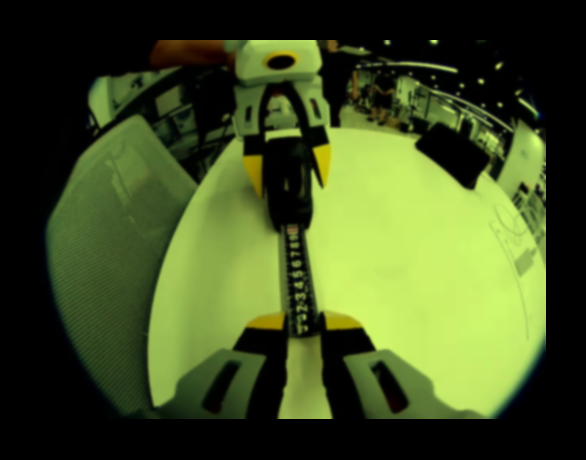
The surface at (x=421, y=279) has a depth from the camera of 5.3 in.
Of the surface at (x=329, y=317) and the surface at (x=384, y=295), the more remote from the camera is the surface at (x=384, y=295).
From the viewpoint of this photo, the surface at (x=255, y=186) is 6.5 in away.
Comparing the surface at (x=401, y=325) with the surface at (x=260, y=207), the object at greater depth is the surface at (x=260, y=207).
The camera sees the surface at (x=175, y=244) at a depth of 6.8 in.
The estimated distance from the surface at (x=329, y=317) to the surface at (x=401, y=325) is 3.0 in.
